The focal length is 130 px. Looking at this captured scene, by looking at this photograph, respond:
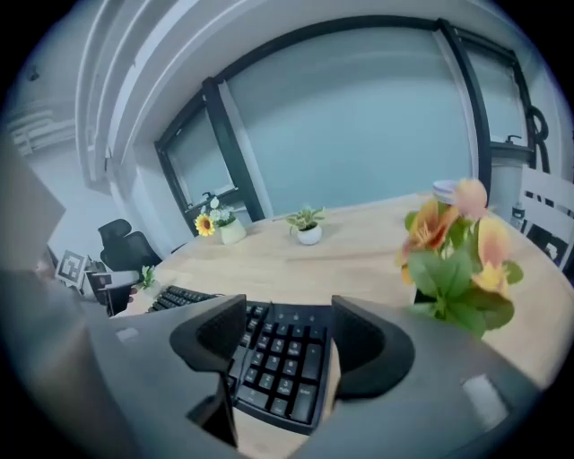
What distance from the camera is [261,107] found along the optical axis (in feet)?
2.247

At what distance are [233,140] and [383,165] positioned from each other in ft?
3.157

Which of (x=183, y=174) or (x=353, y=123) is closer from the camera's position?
(x=353, y=123)

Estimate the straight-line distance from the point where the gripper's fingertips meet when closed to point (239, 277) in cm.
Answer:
23.7

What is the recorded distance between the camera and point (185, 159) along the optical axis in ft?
3.367

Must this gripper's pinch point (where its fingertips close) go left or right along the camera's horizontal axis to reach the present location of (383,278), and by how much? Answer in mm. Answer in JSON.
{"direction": "right", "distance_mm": 165}

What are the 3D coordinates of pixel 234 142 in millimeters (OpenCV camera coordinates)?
(-360, -587, 807)

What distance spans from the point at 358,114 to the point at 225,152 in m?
0.851

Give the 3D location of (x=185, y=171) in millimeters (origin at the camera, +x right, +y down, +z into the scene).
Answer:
(-1008, -561, 1100)

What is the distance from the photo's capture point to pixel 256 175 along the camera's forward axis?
931mm

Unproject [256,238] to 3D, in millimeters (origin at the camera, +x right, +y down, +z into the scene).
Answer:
(-109, 39, 486)

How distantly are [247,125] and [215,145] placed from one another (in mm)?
317

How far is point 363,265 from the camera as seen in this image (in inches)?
8.90

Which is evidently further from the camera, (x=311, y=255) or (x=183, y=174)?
(x=183, y=174)

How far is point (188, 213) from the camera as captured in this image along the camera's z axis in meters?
1.266

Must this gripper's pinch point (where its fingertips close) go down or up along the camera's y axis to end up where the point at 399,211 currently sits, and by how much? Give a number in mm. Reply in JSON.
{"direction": "up", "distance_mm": 104}

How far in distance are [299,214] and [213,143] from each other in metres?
1.033

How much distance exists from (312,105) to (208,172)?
94.9 centimetres

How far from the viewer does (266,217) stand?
106.6cm

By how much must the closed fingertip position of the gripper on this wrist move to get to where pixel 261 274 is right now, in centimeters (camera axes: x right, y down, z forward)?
(-5.1, 5.3, 18.9)

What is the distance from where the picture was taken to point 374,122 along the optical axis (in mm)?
546

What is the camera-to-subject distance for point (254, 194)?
0.966 meters

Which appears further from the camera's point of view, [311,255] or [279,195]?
[279,195]

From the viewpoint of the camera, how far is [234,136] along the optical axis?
2.645 ft

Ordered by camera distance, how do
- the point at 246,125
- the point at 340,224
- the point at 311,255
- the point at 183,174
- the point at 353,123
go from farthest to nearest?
the point at 183,174 > the point at 246,125 > the point at 353,123 > the point at 340,224 > the point at 311,255

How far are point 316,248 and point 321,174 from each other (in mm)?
617

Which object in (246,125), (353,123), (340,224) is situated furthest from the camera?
(246,125)
